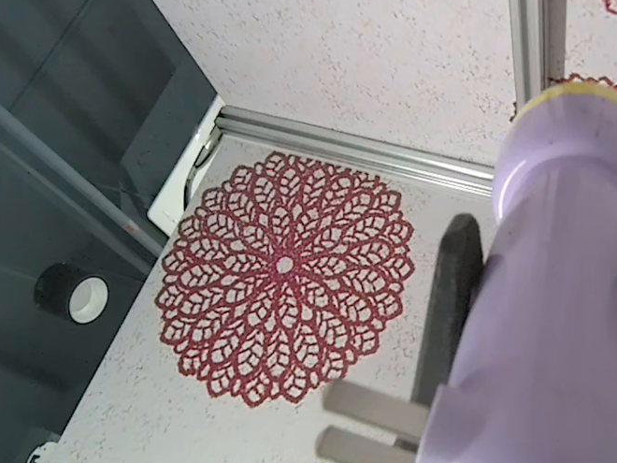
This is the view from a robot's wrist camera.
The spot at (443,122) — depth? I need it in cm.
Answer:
82.0 centimeters
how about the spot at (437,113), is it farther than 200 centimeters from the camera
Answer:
nope
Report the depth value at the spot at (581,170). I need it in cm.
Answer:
14.1 centimeters
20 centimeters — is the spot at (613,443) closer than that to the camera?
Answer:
yep
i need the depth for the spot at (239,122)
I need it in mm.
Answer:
1060 millimeters
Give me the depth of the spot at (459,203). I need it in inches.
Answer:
34.7 inches
